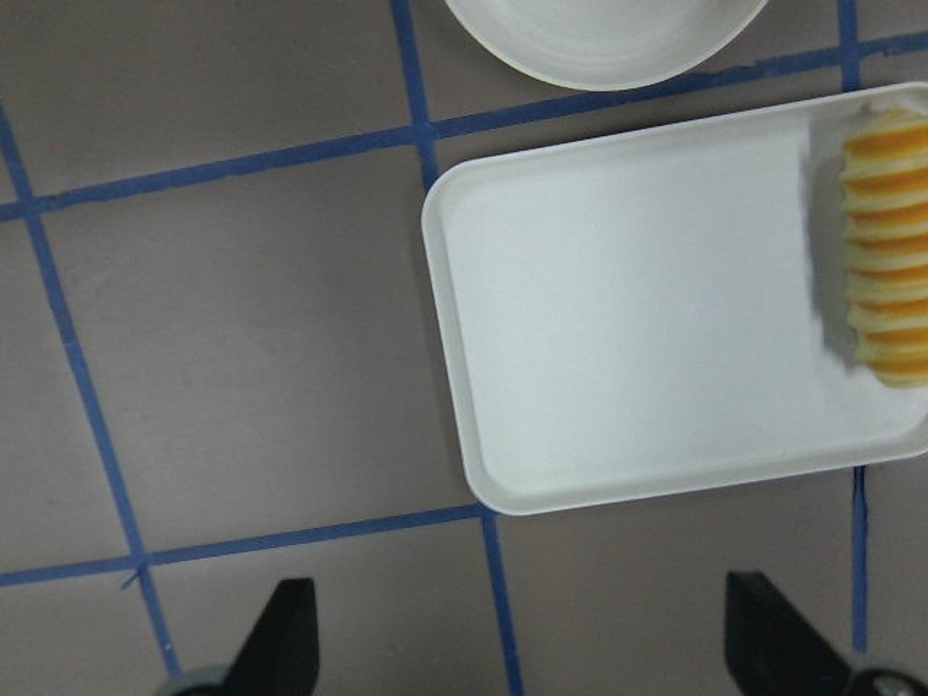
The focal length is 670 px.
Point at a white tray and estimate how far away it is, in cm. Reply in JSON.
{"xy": [624, 321], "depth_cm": 41.0}
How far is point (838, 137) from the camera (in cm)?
38.1
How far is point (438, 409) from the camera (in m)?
0.428
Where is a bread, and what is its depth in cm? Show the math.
Location: (883, 247)
Opposite edges: (883, 110), (883, 383)
Span in pixels = 383 - 110 = 273 px
Actual span ~ 15.2 cm
Distance = focal length * actual span / span in pixels = 670 * 15.2 / 273 = 37.3 cm
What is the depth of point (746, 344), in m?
0.412
